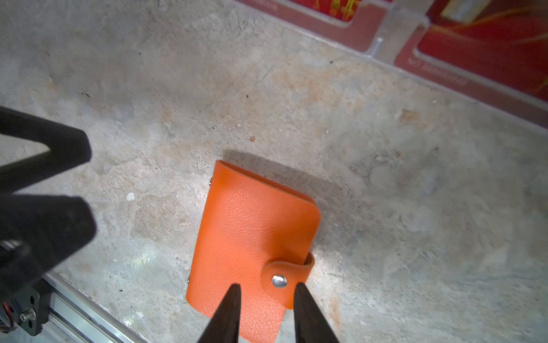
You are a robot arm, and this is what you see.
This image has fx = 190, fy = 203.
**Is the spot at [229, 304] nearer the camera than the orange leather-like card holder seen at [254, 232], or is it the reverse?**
the spot at [229, 304]

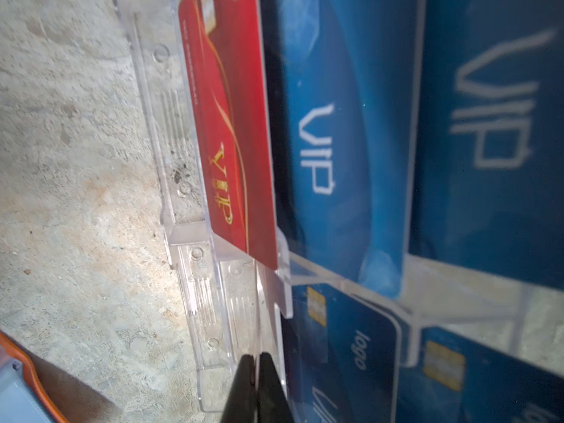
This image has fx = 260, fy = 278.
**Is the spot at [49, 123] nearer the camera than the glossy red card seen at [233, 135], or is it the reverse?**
the glossy red card seen at [233, 135]

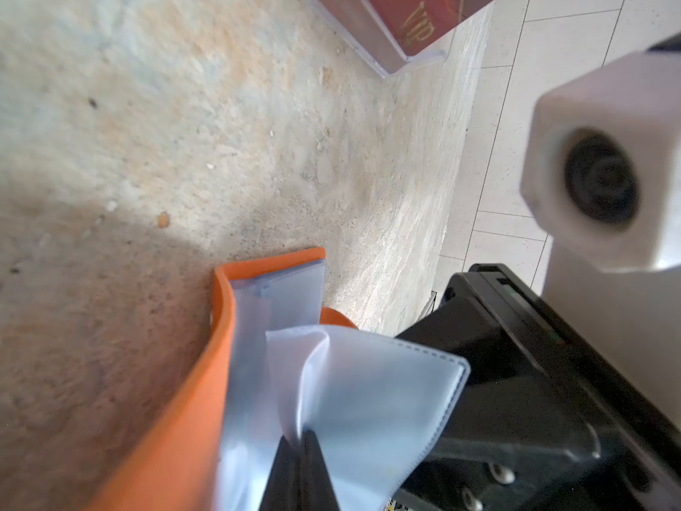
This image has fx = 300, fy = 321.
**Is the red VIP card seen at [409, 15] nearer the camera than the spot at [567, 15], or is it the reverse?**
the red VIP card seen at [409, 15]

